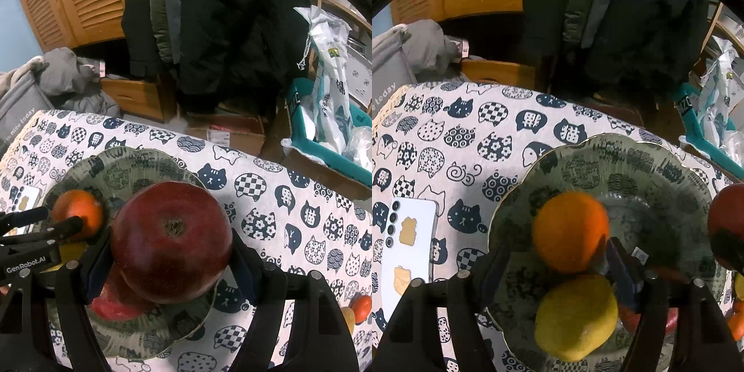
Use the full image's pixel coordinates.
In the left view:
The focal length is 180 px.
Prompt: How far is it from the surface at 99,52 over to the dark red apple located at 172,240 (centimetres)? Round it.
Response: 96

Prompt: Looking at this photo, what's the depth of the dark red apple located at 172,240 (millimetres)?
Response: 80

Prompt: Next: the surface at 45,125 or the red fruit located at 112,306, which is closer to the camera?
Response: red fruit located at 112,306

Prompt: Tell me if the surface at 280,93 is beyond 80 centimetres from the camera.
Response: no

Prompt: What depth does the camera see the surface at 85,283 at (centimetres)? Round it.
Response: 6

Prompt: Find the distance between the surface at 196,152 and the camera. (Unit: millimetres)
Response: 238

